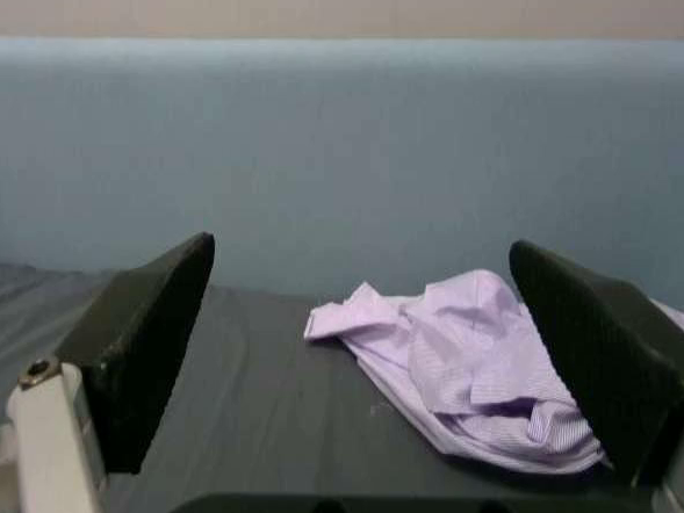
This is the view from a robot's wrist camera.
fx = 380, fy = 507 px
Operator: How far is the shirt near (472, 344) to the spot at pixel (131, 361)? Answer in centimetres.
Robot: 52.9cm.
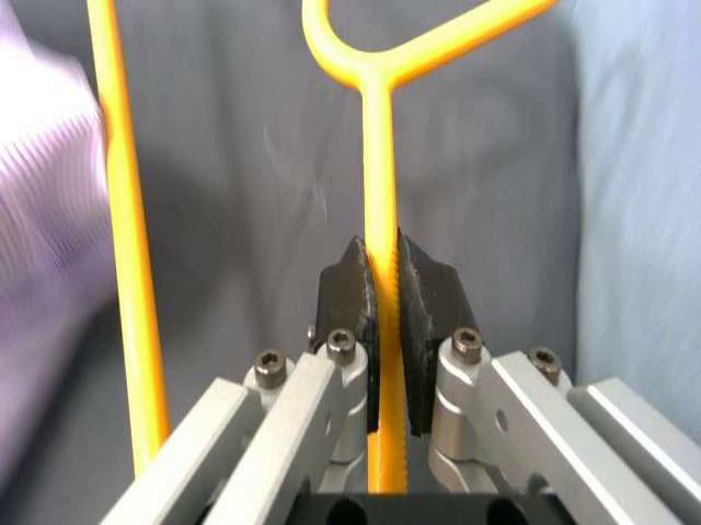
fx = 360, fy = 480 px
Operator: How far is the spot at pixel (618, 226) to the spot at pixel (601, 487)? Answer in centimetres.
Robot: 18.0cm.
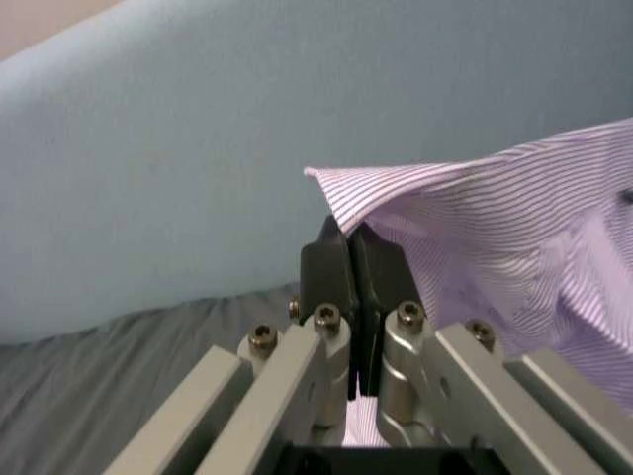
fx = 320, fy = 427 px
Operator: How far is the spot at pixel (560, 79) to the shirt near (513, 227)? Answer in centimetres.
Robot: 37.8cm.
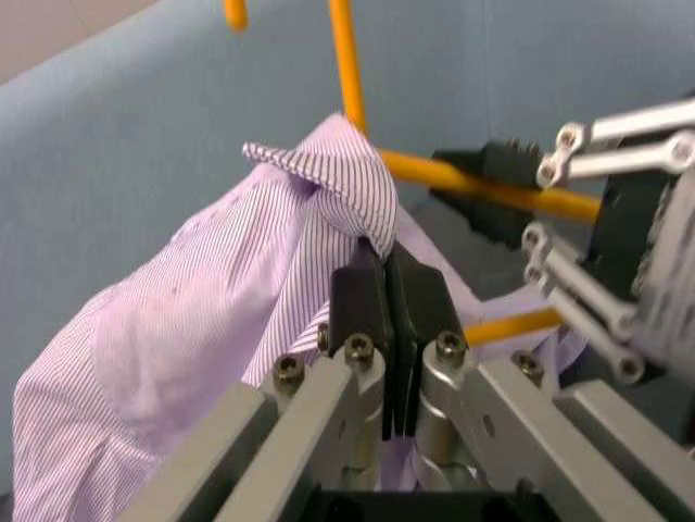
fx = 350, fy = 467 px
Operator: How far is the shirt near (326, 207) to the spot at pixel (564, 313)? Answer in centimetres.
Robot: 12.6cm.
